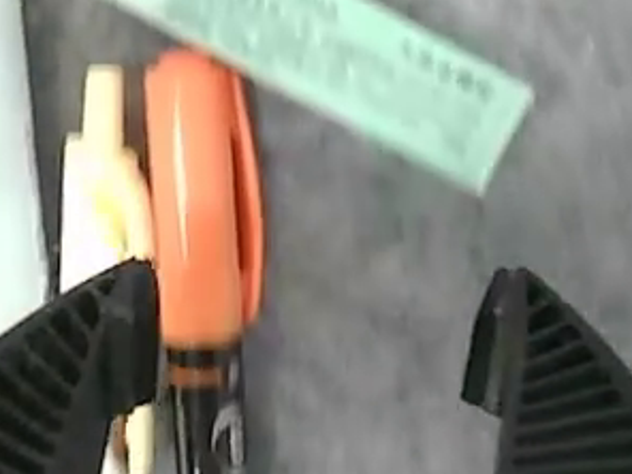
Q1. Report the depth value at pixel x=299, y=443. Report lengths in centimetres. Digits only.
A1. 15.4

Q2. Tell me how far it is between pixel x=299, y=443 and pixel x=404, y=445. Report lengths in centimetres. Digits only.
A2. 1.6

Q3. From the orange-capped pen at x=201, y=197, how far is the green eraser at x=314, y=37? Report lengths in centimetres. Digits only.
A3. 2.8

Q4. Which is more close to camera, pixel x=551, y=270 or the green eraser at x=314, y=37?
A4. green eraser at x=314, y=37

Q5. Guess how far the orange-capped pen at x=201, y=197 is from the lens. Report lengths in centimetres. Digits only.
A5. 13.7

Q6. Depth reading at pixel x=404, y=445? Report lengths in centimetres. Digits only.
A6. 15.6

